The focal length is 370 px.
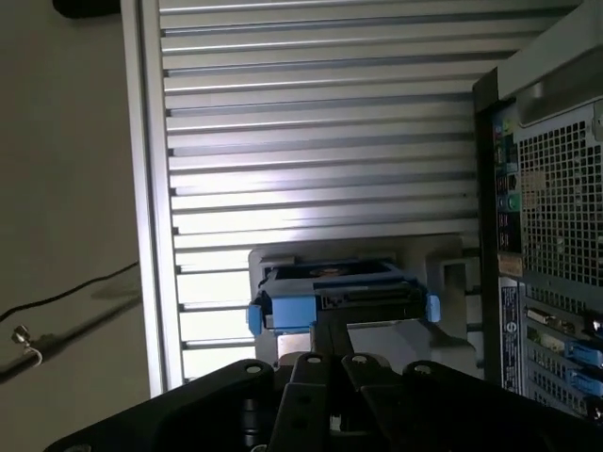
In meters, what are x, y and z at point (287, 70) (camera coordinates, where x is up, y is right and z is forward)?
(0.161, -0.014, 0.372)

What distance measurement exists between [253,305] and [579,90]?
0.837ft

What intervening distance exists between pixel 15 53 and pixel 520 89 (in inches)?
57.16

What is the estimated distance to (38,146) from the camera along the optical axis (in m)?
1.171

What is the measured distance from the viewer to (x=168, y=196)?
377mm

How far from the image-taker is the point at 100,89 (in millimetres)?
1166

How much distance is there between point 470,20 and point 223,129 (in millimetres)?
271

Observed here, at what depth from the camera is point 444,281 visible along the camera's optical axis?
1.116 feet

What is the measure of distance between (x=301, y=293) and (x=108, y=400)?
1.271 meters

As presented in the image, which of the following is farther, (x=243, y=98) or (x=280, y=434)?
(x=243, y=98)

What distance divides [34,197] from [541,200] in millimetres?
1371

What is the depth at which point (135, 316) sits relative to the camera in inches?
46.77

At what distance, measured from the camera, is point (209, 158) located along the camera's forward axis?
375mm

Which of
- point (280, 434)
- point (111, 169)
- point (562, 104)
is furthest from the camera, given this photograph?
point (111, 169)

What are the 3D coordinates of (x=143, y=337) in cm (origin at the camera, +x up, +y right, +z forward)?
(-34.5, -51.1, 119.2)

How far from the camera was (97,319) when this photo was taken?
60.4cm

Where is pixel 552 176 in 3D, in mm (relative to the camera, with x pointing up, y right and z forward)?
(41, 191, 280)

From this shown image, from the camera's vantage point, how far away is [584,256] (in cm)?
25.1

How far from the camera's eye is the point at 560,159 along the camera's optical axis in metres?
0.269

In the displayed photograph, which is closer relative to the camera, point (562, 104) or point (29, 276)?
point (562, 104)

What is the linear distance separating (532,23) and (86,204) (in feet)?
4.038

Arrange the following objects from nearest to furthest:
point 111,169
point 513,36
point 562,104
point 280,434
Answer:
1. point 280,434
2. point 562,104
3. point 513,36
4. point 111,169
